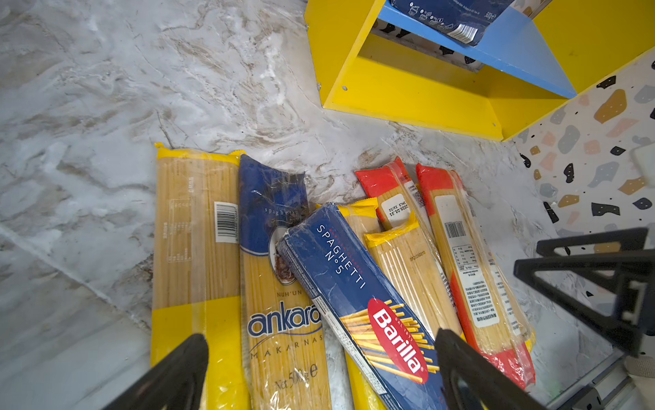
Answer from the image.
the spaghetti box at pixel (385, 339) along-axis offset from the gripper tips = 78 mm
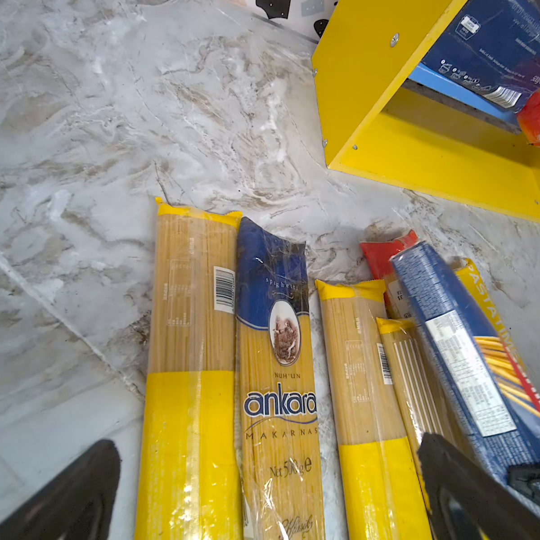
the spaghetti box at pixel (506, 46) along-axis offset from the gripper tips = 264 mm
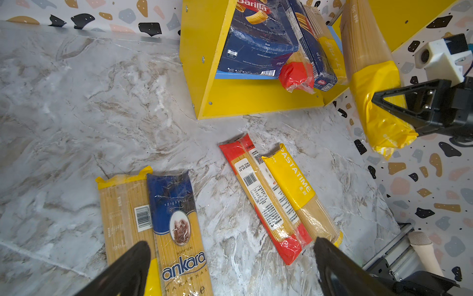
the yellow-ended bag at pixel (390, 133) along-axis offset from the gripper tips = 189 mm
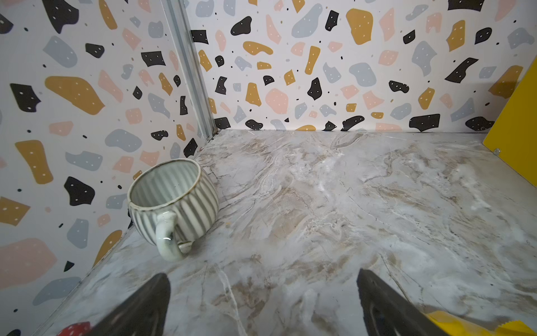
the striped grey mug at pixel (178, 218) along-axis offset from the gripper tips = 100 mm
